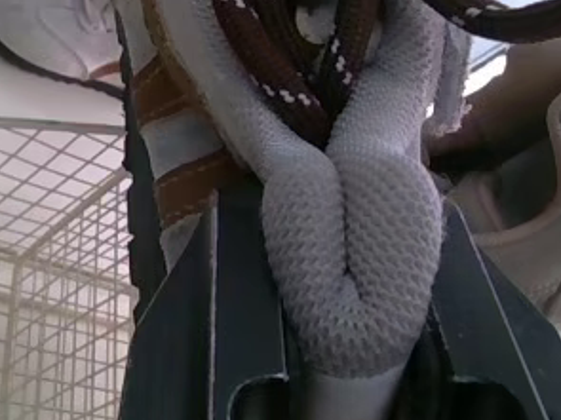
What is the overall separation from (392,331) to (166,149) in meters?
0.039

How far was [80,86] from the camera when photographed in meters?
0.472

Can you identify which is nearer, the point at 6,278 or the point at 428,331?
the point at 428,331

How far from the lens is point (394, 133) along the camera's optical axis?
0.071 metres

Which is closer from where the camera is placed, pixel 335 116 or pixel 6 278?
pixel 335 116

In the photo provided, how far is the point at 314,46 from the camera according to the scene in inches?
2.99

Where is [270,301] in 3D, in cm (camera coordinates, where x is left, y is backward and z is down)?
(0.1, -6.4, 0.8)

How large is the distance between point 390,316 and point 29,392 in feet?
1.073

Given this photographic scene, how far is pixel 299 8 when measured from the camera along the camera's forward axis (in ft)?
0.249

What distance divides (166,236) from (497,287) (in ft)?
0.133

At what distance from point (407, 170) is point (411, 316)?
0.013m

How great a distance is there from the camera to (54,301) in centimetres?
38.0

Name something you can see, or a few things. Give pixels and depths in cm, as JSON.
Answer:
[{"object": "grey tongue", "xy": [347, 211], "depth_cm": 6.7}]

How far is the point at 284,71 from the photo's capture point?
73 millimetres

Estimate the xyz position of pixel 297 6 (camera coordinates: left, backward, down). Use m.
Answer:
(-0.002, -0.076, -0.021)

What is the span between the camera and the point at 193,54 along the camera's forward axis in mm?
77

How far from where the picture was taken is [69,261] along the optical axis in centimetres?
36.1
